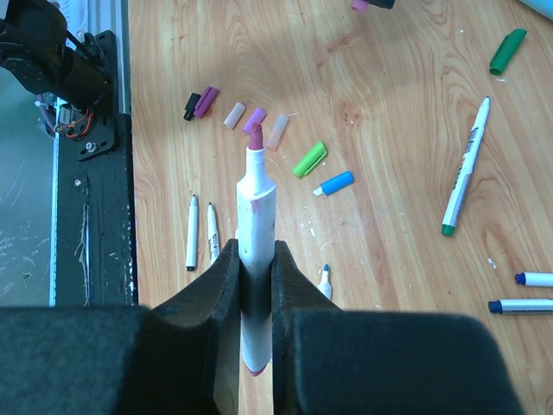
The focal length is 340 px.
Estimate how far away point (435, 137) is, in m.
0.309
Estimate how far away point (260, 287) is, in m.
0.119
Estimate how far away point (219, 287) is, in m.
0.091
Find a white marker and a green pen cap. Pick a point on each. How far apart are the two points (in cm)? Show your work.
White marker: at (193, 212), depth ≈ 37.2 cm
Green pen cap: at (511, 42), depth ≈ 29.5 cm
Difference in the image plane ≈ 33.7 cm
Depth difference = 37.2 − 29.5 = 7.7 cm
Distance = √(difference in the image plane² + depth difference²) = √(33.7² + 7.7²) = 34.6 cm
